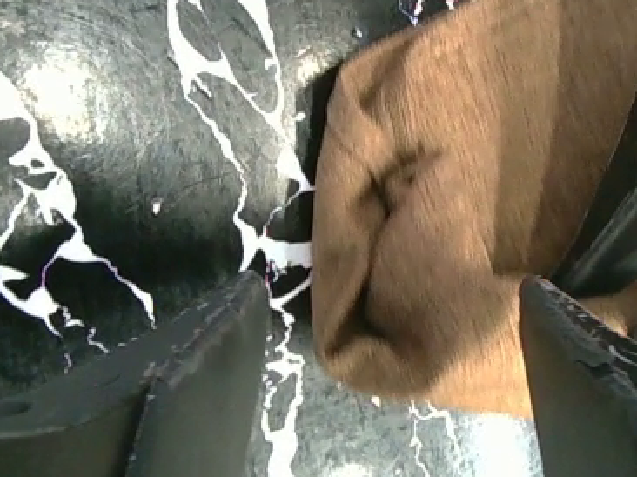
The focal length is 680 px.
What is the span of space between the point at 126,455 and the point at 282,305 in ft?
0.33

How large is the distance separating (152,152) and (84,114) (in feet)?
0.05

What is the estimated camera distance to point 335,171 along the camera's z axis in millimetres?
166

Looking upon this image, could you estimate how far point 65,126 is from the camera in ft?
0.45

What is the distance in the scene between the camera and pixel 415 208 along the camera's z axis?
0.17m

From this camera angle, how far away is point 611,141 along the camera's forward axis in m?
0.22

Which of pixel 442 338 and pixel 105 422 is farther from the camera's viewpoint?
pixel 442 338

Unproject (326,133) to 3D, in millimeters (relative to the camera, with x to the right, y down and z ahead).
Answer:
(2, -26, 166)

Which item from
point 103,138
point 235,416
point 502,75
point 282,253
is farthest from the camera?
point 502,75

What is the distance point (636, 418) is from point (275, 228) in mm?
103

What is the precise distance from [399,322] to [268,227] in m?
0.04

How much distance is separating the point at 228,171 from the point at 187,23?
33 millimetres

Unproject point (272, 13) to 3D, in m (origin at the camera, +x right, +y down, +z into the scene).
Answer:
(-0.010, -0.051, 0.154)

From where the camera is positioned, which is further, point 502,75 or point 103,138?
point 502,75

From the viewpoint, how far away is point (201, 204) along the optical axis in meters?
0.15

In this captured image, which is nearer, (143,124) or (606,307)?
(143,124)

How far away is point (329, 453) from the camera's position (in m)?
0.19

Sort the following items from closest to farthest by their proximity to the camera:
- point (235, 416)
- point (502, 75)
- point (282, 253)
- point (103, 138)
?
point (235, 416) < point (103, 138) < point (282, 253) < point (502, 75)

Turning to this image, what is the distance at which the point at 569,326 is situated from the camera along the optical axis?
4.45 inches

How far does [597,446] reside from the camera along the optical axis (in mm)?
78

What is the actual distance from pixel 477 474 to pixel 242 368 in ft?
0.44

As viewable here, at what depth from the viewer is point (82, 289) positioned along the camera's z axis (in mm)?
144

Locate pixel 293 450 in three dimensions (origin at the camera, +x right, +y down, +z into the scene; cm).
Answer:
(-0.6, 5.5, 18.1)
